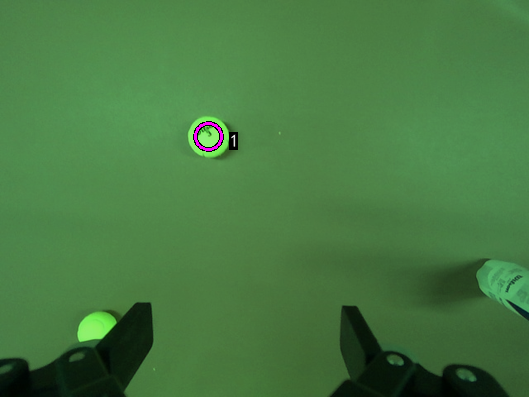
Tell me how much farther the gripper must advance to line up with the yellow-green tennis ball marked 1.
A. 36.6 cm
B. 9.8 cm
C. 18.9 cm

A

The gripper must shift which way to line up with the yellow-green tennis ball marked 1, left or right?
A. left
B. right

A

